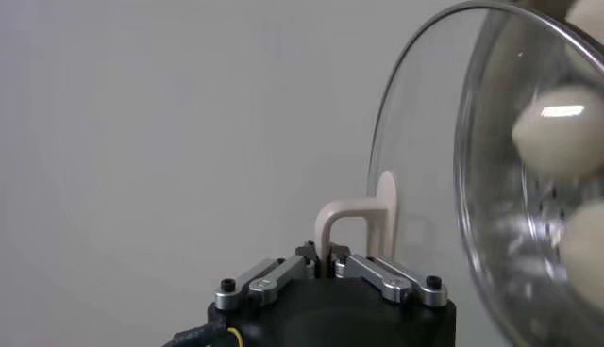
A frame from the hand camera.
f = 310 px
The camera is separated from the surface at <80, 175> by 21.5 in.
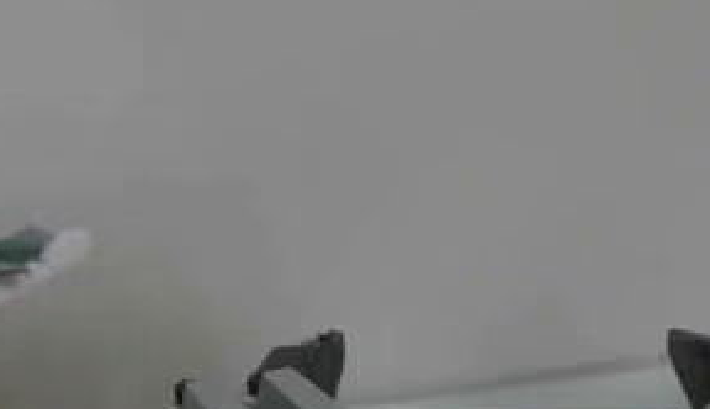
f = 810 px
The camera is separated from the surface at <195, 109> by 27.6 in.
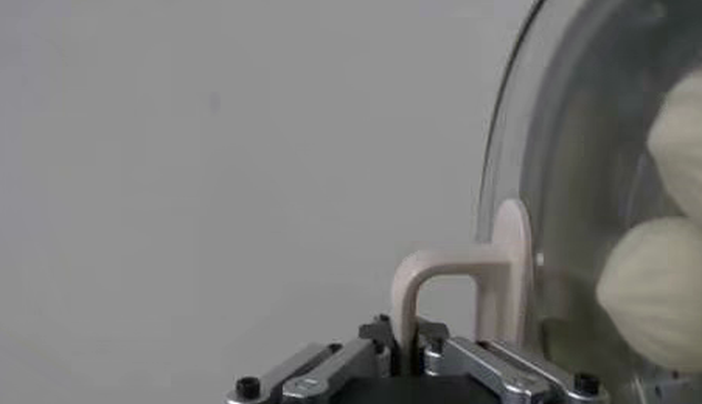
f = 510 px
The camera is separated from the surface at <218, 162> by 19.2 in.
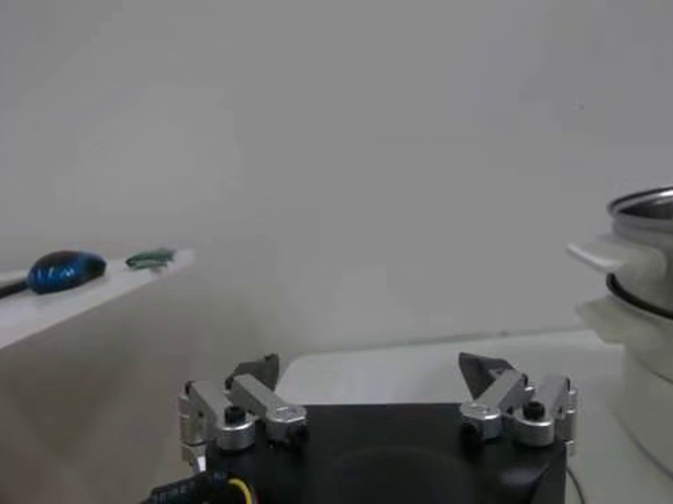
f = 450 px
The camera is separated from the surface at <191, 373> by 31.9 in.
